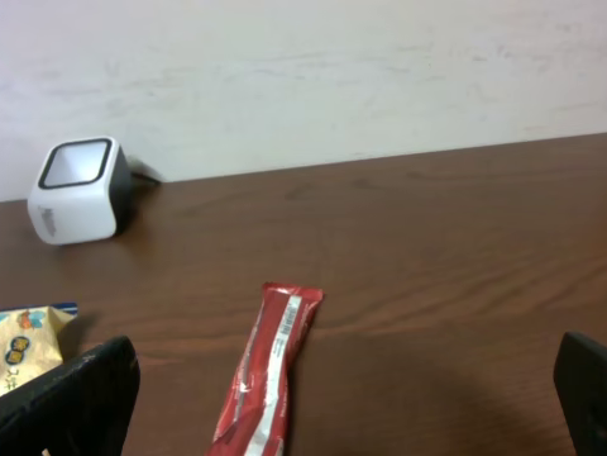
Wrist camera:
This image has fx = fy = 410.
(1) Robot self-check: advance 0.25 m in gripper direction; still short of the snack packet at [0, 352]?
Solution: no
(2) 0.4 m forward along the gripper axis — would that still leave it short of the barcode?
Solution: no
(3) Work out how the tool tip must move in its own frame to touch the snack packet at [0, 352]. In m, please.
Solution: left by 0.233 m; down by 0.122 m; forward by 0.142 m
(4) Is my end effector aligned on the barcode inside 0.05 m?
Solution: no
